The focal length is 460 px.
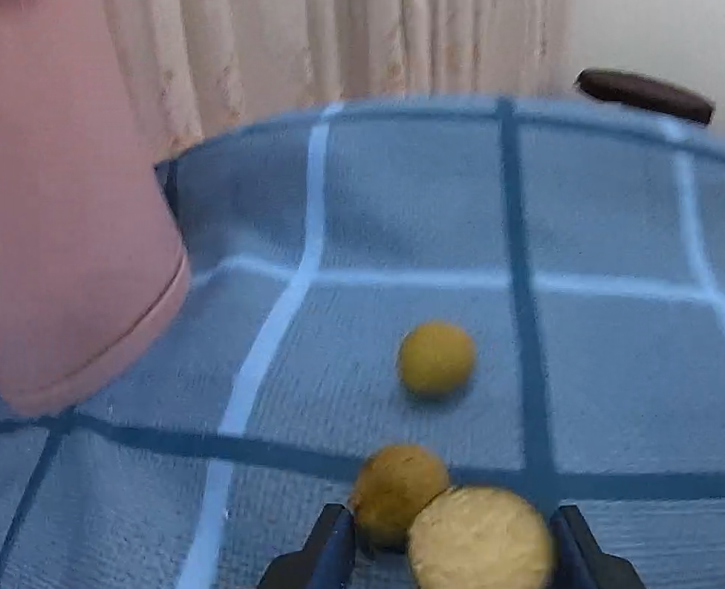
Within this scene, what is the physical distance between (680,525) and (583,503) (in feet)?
0.109

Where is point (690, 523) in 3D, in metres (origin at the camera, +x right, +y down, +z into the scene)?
(0.099, 0.066, 0.100)

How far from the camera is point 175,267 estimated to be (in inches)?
8.86

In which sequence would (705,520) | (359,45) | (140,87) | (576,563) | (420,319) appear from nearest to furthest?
1. (576,563)
2. (705,520)
3. (420,319)
4. (140,87)
5. (359,45)

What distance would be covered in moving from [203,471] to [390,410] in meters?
0.068

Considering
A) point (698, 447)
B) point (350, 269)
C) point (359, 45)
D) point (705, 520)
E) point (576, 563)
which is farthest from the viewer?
point (359, 45)

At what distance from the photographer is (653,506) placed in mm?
108

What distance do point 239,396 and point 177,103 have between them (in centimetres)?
81.3

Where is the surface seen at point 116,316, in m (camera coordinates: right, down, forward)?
(-0.113, 0.004, 0.188)

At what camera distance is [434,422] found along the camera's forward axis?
147mm

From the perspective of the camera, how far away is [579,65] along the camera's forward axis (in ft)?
6.790

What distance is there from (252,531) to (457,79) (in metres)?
1.629

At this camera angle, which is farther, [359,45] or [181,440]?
[359,45]

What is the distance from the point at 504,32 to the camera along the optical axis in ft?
5.390

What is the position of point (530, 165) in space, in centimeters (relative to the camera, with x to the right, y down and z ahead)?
(8.5, -7.2, 22.7)

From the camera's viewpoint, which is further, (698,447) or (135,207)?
(135,207)

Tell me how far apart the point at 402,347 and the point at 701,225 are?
0.189m

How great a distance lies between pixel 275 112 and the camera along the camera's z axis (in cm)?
102.6

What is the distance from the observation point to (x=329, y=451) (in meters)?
0.141

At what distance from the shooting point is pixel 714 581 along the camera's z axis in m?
0.082

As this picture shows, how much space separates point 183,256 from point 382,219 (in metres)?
0.110

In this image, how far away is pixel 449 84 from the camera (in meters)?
1.448

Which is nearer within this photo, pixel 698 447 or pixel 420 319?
pixel 698 447
